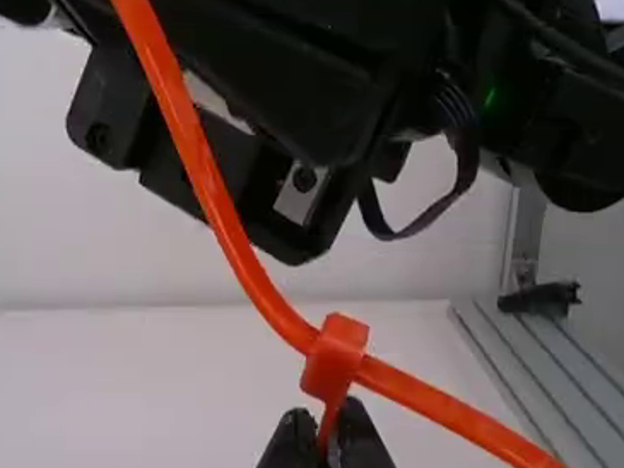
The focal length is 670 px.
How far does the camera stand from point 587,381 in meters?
0.696

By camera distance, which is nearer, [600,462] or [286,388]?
[600,462]

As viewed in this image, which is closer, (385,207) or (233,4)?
(233,4)

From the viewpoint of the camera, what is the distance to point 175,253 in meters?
0.903

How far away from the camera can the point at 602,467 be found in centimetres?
58.0

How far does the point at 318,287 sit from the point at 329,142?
0.828 metres

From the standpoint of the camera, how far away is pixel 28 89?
806mm

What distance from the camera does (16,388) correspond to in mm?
730

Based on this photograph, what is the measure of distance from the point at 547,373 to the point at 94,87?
0.663 metres

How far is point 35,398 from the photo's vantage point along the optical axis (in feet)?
2.339

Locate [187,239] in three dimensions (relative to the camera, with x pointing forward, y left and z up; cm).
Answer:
(89.8, 16.7, -0.7)

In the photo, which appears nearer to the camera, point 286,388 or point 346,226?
point 286,388

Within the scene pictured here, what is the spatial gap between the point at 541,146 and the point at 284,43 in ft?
0.454

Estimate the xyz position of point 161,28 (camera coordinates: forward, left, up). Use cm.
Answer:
(9.6, 2.2, 3.0)

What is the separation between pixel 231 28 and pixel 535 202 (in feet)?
2.762

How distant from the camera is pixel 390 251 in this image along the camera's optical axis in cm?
93.3

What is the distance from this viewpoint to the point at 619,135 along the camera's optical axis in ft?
0.724
